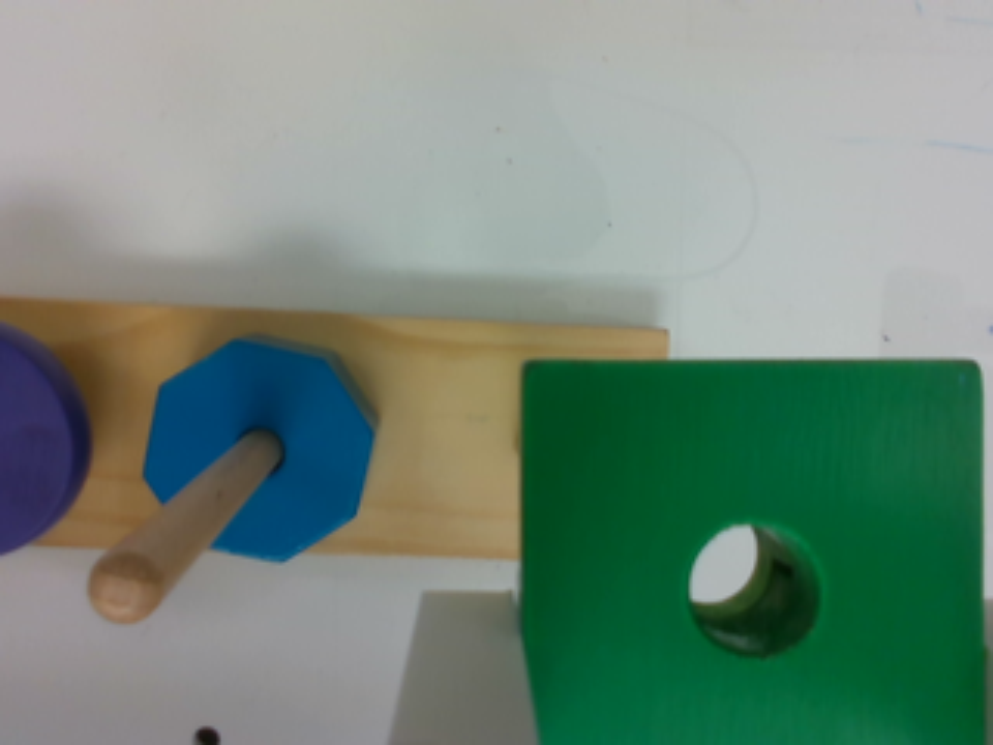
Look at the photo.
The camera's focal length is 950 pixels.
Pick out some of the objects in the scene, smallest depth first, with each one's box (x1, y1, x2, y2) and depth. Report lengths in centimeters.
- purple round block: [0, 323, 93, 553]; 29.4 cm
- blue octagonal block: [146, 338, 375, 562]; 30.5 cm

